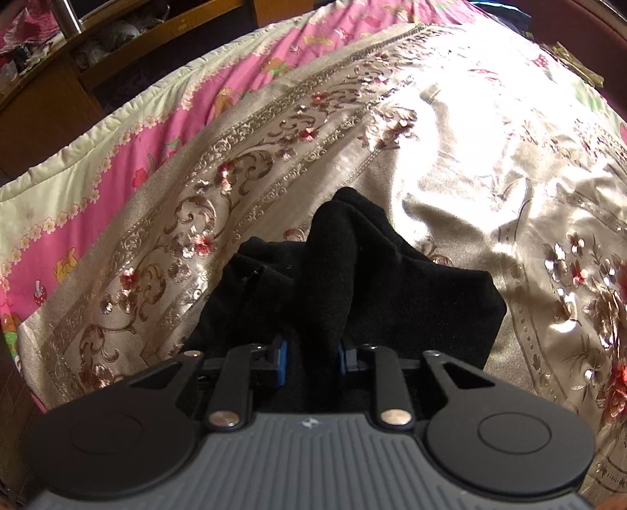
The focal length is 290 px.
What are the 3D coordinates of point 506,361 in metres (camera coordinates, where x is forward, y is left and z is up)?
(0.215, -0.186, -0.090)

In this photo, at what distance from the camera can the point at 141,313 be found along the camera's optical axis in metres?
0.253

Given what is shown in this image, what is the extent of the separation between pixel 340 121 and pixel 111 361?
1.234 ft

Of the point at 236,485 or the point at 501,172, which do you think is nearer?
the point at 236,485

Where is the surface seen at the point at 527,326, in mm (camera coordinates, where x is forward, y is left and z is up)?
(224, -219, -62)

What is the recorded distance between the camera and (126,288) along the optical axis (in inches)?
10.44

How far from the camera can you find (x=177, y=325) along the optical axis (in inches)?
9.70

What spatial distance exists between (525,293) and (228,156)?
364 mm

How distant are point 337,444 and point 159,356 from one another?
24.1cm

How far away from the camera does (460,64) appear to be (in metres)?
0.395

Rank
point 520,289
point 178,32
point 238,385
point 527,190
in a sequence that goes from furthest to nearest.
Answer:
point 178,32
point 527,190
point 520,289
point 238,385

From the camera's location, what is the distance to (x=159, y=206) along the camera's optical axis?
0.993ft

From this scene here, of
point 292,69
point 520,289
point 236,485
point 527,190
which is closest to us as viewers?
point 236,485

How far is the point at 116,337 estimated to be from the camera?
24.5cm

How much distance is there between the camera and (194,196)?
297 millimetres

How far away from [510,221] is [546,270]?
7.0cm

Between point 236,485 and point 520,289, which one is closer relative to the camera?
point 236,485

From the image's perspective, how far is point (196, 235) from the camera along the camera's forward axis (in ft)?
0.917

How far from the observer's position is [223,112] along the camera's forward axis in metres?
0.355

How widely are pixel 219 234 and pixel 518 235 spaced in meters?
0.321

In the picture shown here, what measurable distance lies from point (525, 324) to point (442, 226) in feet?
0.438

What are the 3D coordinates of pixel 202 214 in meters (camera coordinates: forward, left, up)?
(0.288, 0.111, 0.052)

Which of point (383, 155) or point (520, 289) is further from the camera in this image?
point (383, 155)
